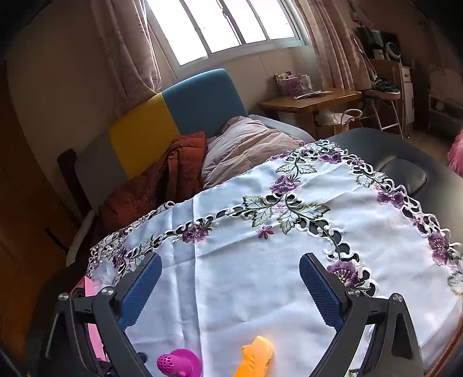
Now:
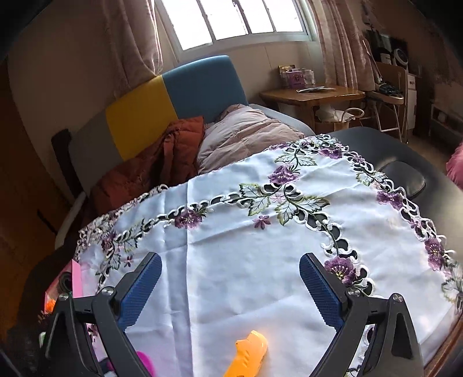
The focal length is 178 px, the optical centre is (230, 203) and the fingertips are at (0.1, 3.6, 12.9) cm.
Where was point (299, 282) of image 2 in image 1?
[301, 288]
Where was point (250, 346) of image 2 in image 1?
[256, 350]
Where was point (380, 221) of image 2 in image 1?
[381, 222]
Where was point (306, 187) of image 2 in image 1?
[306, 195]
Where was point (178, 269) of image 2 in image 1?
[187, 283]
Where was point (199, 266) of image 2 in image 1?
[207, 278]
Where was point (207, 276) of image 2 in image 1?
[213, 287]
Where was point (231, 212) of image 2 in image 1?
[235, 225]
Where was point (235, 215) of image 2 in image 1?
[239, 227]
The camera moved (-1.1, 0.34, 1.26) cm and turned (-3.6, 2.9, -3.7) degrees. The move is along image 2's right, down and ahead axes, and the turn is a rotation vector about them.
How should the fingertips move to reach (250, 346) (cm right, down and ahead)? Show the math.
Same point in image 1: (256, 350)
Lens distortion: too large to triangulate
Depth ≈ 13.4 cm
Right of the camera ≈ 2.0 cm
Down from the camera ≈ 14.2 cm
From the fingertips = (right, down, depth) - fingertips = (2.0, 14.2, 13.4) - (0.1, 3.6, 12.9) = (1.9, 10.6, 0.5) cm
Between the fingers? no
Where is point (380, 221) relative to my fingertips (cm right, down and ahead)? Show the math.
Same point in image 1: (381, 222)
Lens distortion: too large to triangulate
Depth ≈ 20.6 cm
Right of the camera ≈ 23.7 cm
Down from the camera ≈ 3.0 cm
From the fingertips = (right, down, depth) - fingertips = (23.7, 3.0, 20.6) - (0.1, 3.6, 12.9) = (23.6, -0.6, 7.7) cm
Between the fingers? no
